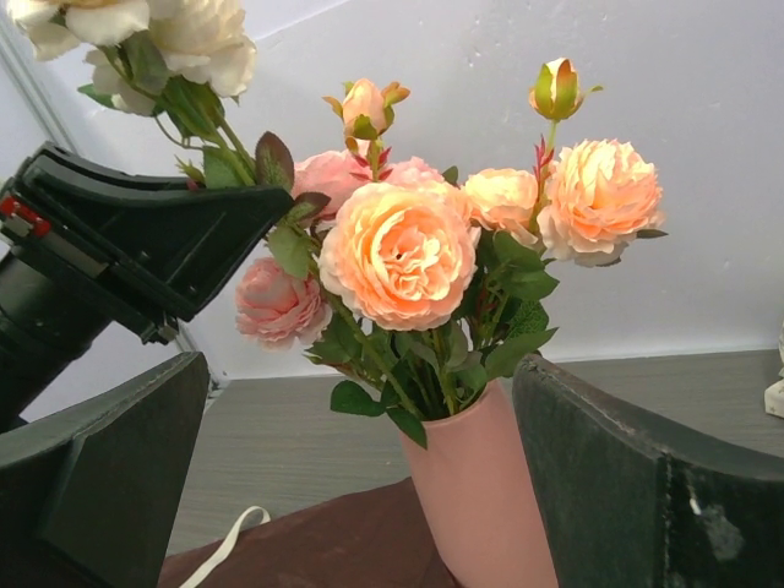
**If something is placed just right of the vase in the picture, is it on the side of the vase that faces the flower at 600,190?**
Yes

**To slide the vase horizontally in the image until it touches the flower at 600,190, which way does the vase move, left or right?**
Right

**If someone denied that the flower at 600,190 is farther from the camera than the vase, would they be wrong or right?**
Right

**If someone said the flower at 600,190 is nearer the camera than the vase, would they be wrong or right?**
Right

